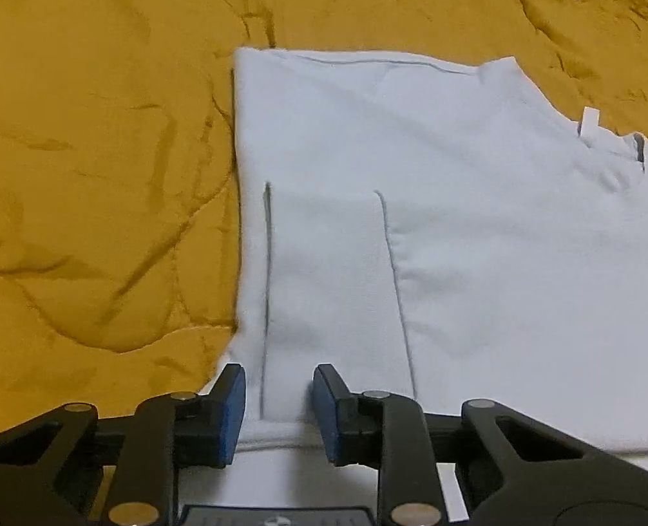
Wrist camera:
### Is the separation between point [623, 243] and the camera under 11 cm?
No

### In three-dimensional space, how far apart are point [167, 231] and the white cotton T-shirt @ [500, 231] in cm?
15.5

### Can you tell how far the white cotton T-shirt @ [500, 231] is from the camera in cm?
22.6

### What's the camera depth reading for point [27, 349] in cm?
13.6

### Work out how far point [97, 11] is from the camera's viewpoint. Use cm.
25.4

### Distance of point [195, 371] from camera < 20 cm?
Yes

### How far into the scene is point [167, 231], counting from the camera in cm?
18.5

### Depth of point [120, 391] from the viewer in cm?
14.3

